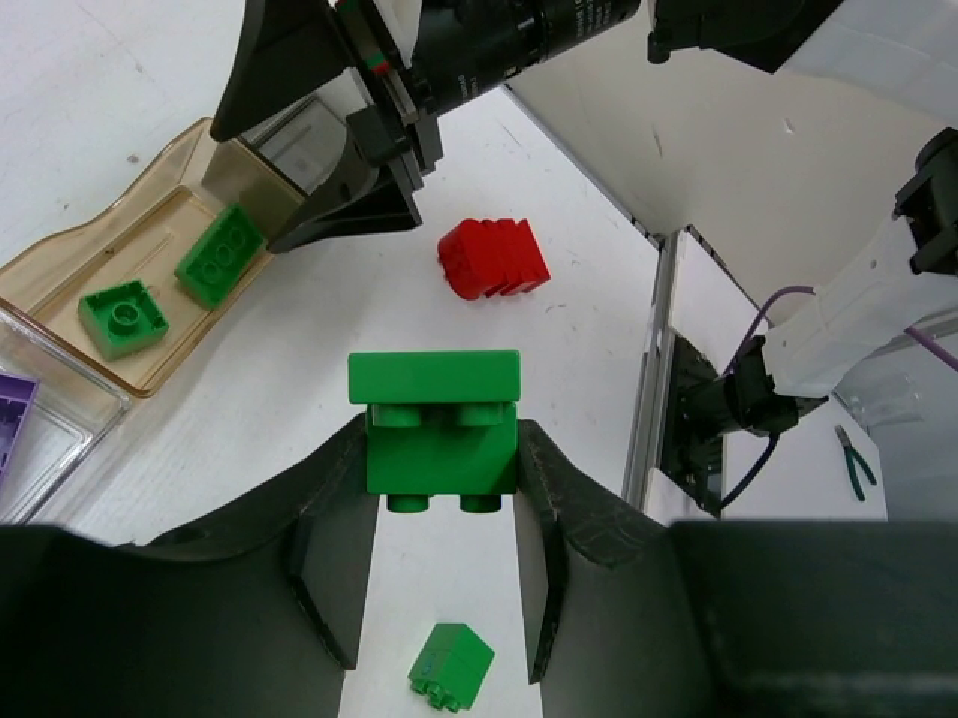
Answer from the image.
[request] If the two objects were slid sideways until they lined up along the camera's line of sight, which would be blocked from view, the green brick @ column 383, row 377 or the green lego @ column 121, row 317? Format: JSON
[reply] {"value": "the green lego"}
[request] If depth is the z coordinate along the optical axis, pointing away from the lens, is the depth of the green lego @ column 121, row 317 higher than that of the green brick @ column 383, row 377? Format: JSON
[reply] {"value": "yes"}
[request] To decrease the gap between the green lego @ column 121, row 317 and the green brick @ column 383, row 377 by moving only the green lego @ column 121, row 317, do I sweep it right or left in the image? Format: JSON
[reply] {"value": "right"}
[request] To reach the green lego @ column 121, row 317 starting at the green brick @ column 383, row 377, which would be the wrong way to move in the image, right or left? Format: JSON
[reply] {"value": "right"}
